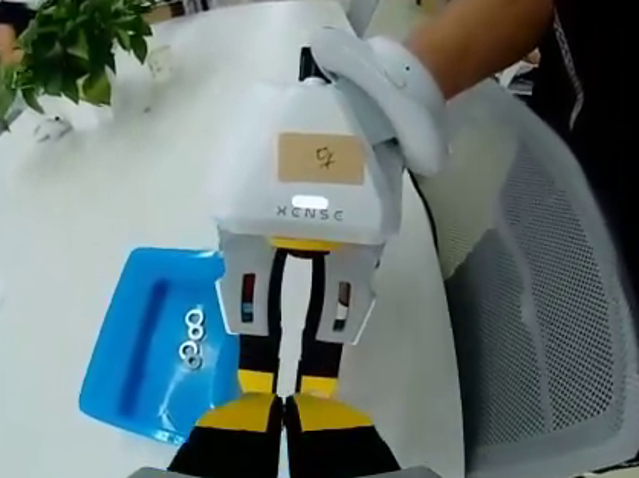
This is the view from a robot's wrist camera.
The distance from the camera to the spot at pixel column 372, row 322 is 11.5 in.
Relative to the camera, the spot at pixel column 84, row 203 sits at a depth of 15.6 in.
Measured from the camera, the spot at pixel column 231, row 90 is 23.3 in away.
Of the spot at pixel column 427, row 436 and the spot at pixel column 346, row 251, the camera is closer to the spot at pixel column 346, row 251.
The camera is separated from the spot at pixel column 413, row 148 by 3.8 in.
